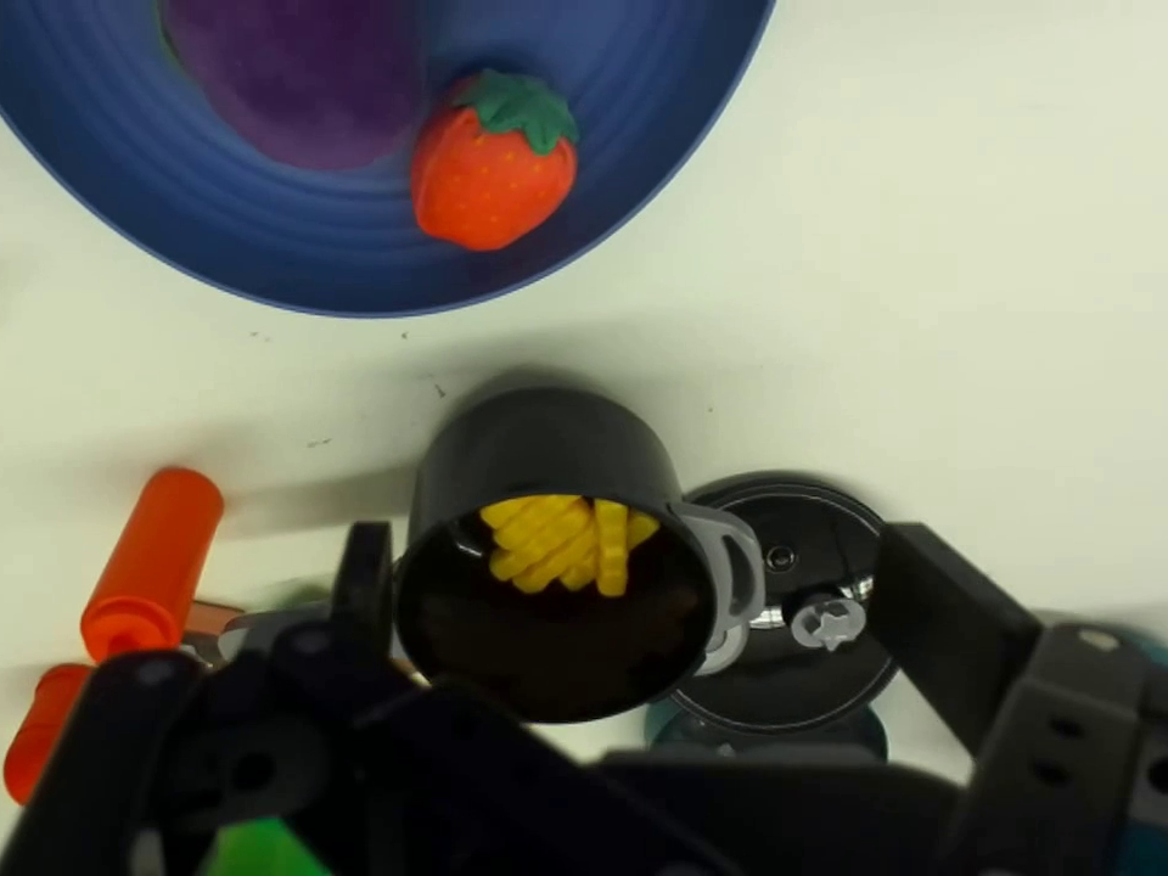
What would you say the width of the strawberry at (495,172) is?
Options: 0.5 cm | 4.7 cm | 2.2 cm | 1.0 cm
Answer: 4.7 cm
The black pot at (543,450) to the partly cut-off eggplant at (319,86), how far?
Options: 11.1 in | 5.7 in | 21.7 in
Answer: 5.7 in
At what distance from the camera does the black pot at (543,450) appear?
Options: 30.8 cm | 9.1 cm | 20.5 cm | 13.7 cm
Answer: 30.8 cm
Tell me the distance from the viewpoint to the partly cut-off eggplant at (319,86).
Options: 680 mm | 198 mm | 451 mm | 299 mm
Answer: 299 mm
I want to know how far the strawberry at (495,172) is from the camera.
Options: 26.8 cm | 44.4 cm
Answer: 26.8 cm
